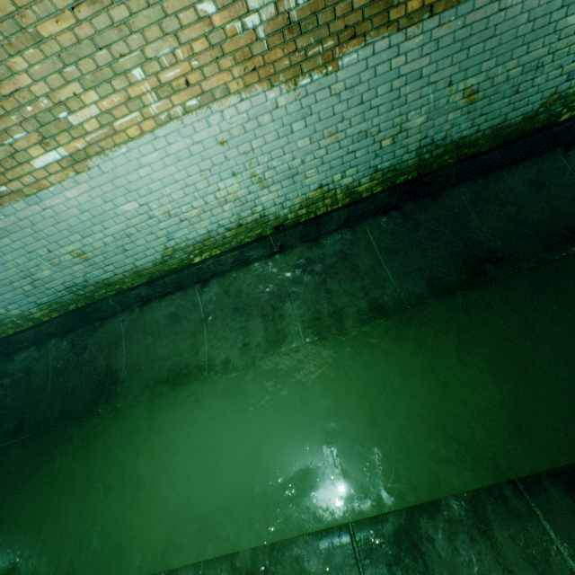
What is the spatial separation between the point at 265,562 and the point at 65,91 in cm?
422

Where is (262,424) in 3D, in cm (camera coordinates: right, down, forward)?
(-26, 145, 304)

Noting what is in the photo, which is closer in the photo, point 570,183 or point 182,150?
point 182,150

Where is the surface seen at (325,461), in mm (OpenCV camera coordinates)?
(350, 1594, 2637)

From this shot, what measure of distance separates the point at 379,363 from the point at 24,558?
163 inches

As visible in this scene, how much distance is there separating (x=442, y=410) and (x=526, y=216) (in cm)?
258

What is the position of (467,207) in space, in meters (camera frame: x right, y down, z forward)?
(2.29, -1.02, 3.66)

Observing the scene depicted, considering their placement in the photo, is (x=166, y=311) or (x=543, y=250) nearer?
(x=543, y=250)

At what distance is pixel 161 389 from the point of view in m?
3.59

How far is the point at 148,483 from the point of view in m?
3.01

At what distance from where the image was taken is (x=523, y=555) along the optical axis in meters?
1.83

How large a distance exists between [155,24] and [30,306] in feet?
13.1

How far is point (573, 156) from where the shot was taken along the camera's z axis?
11.6ft

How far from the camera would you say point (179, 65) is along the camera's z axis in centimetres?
252

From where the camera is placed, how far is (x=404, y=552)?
201 cm

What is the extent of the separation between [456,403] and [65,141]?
4429 millimetres

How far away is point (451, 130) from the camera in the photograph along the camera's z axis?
3.40 m

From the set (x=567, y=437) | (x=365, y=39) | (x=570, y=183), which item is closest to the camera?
(x=567, y=437)

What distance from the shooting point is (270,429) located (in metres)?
2.97

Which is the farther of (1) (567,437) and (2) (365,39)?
(2) (365,39)

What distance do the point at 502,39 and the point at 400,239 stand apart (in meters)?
2.13

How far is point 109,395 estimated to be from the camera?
12.4 feet

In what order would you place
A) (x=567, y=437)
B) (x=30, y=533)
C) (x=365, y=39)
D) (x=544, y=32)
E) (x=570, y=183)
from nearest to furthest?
1. (x=567, y=437)
2. (x=365, y=39)
3. (x=544, y=32)
4. (x=30, y=533)
5. (x=570, y=183)
